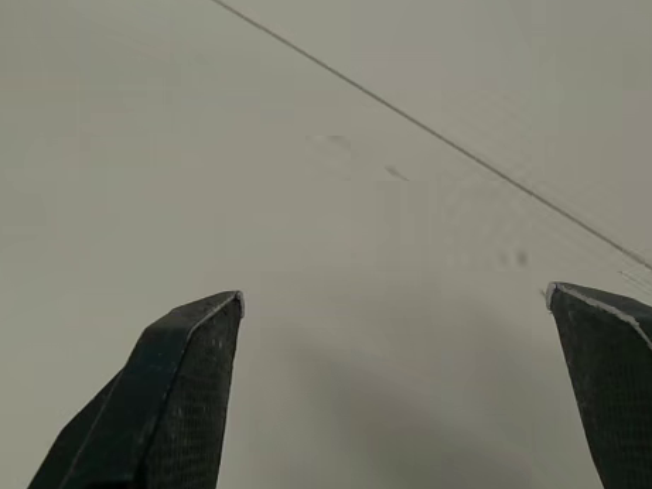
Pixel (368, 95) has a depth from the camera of 19.9 centimeters.
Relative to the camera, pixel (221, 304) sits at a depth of 9.4 centimeters.
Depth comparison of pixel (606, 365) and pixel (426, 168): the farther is pixel (426, 168).
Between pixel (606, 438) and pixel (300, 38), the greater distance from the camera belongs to pixel (300, 38).
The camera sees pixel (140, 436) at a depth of 6.1 centimeters.
